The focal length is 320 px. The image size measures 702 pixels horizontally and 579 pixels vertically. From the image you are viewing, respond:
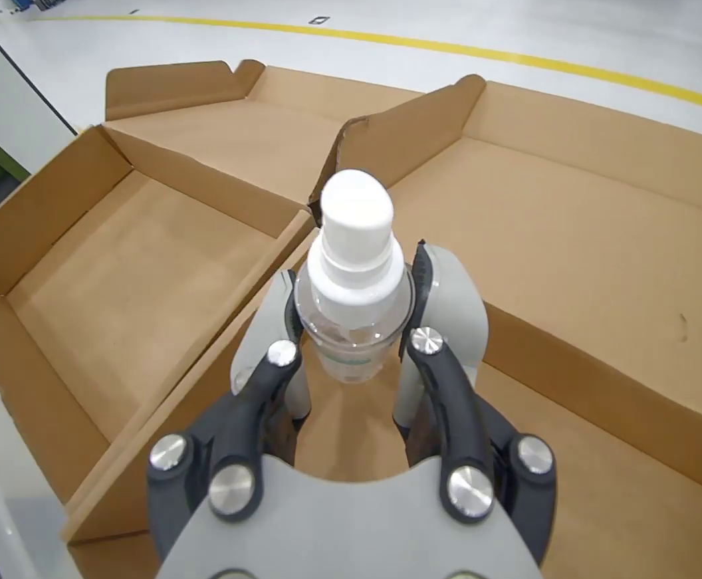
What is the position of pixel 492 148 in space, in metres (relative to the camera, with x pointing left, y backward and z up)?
(-0.135, -0.290, 0.136)

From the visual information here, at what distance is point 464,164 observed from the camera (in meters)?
0.26

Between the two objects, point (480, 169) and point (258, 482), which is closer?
point (258, 482)

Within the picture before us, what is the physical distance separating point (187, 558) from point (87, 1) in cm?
678.7

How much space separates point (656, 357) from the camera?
13.5cm

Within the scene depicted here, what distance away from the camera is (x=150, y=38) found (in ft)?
8.17

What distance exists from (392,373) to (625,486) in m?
0.15

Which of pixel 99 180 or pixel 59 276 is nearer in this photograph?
pixel 59 276

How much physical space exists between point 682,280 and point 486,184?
0.459 ft

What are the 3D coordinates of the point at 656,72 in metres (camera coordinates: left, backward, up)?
(-1.360, -1.192, 0.965)

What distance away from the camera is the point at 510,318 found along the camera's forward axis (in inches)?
6.24

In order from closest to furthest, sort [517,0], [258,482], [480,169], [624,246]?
[258,482] < [624,246] < [480,169] < [517,0]

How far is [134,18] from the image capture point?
2.91 meters

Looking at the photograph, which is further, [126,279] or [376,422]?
[126,279]

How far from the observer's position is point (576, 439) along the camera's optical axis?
0.589ft

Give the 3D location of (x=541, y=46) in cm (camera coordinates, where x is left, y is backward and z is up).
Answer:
(-95.9, -143.3, 123.1)

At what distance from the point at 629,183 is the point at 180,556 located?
36.1 centimetres

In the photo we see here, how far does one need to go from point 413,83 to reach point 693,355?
163.6cm

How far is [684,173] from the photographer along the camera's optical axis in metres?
0.23

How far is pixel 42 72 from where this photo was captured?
8.759 feet

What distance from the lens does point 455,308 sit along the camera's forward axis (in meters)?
0.10

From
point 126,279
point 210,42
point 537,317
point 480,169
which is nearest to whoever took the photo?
point 537,317

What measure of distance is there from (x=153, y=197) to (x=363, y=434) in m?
0.34
